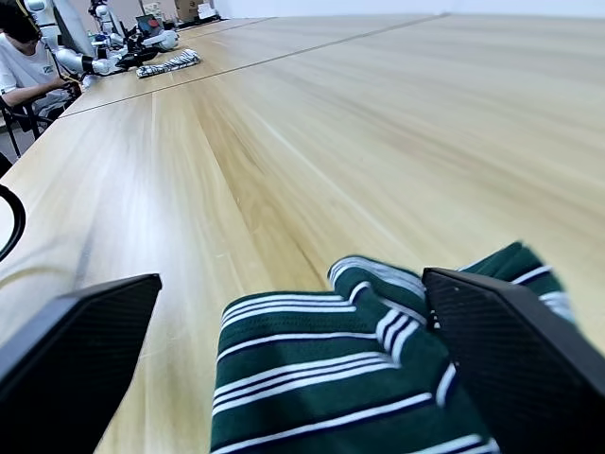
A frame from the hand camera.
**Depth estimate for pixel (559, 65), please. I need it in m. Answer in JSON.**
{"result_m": 0.316}

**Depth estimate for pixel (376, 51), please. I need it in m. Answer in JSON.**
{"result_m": 0.507}

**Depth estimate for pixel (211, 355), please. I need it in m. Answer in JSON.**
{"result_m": 0.144}

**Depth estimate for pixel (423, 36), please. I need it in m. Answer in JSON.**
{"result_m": 0.515}

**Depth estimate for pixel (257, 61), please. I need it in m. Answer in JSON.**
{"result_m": 0.660}

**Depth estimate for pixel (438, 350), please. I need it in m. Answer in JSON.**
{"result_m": 0.116}

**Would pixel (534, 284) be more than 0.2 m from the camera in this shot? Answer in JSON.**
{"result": false}

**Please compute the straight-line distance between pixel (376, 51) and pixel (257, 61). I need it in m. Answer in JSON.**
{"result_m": 0.291}

